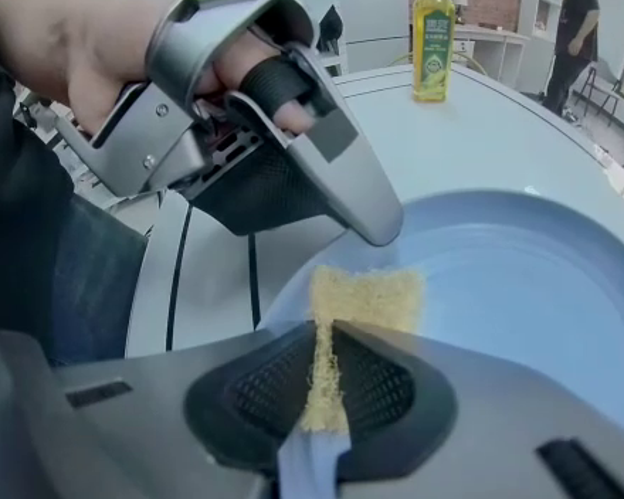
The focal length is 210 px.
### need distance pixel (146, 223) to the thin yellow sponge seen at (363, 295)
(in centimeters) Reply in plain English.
The actual distance between pixel (146, 223) and the thin yellow sponge seen at (363, 295) is close to 202.5 cm.

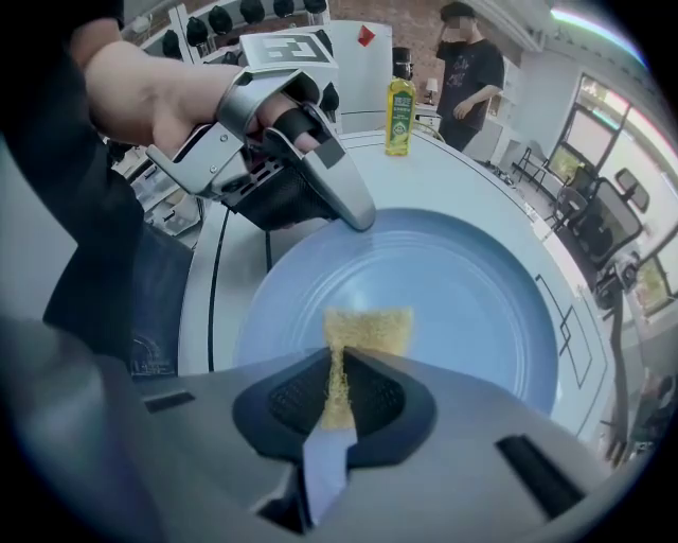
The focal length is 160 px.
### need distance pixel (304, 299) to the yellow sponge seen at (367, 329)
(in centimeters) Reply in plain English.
The actual distance between pixel (304, 299) and the yellow sponge seen at (367, 329) is close to 5.8 cm.

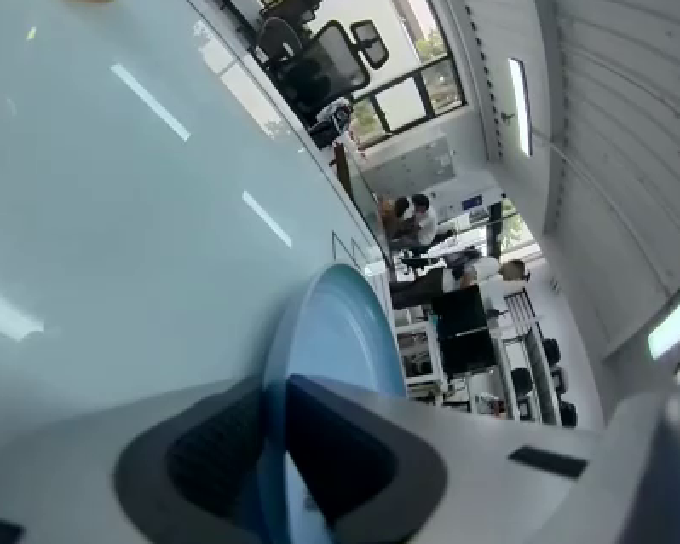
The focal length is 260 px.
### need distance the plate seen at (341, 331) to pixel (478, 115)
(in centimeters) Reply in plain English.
The actual distance between the plate seen at (341, 331) and pixel (478, 115) is close to 534.4 cm.

